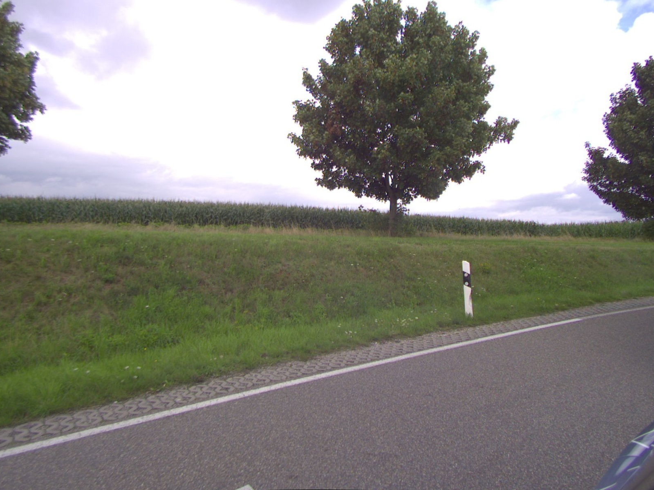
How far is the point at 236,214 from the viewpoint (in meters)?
27.0

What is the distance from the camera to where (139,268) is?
23.3 feet

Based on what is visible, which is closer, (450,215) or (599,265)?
(599,265)

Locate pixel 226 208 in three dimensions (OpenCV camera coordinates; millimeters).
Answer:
(-6576, -2314, 26359)

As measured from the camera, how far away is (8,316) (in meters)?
5.56

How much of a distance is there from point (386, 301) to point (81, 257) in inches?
230

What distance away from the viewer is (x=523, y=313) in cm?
785

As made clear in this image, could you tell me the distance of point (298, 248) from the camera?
9439 millimetres

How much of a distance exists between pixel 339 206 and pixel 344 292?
75.6 feet

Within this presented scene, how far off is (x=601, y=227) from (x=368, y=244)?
39777 millimetres

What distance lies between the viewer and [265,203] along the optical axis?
30.0 m

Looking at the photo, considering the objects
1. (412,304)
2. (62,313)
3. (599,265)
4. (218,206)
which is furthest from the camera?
(218,206)

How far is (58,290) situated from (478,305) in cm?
765

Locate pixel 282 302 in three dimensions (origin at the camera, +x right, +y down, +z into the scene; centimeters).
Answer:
(-85, 103, 762)

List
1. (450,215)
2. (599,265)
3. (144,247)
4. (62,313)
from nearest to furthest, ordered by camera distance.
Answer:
1. (62,313)
2. (144,247)
3. (599,265)
4. (450,215)

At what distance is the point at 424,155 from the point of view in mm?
18425

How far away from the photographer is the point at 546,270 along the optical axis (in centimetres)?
1195

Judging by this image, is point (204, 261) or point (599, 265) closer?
point (204, 261)

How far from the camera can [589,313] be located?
771cm

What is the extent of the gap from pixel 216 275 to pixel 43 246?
2.94m

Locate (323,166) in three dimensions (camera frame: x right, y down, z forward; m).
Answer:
(-0.18, -3.74, 19.99)

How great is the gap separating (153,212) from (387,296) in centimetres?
2010

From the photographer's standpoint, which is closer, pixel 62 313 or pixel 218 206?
pixel 62 313
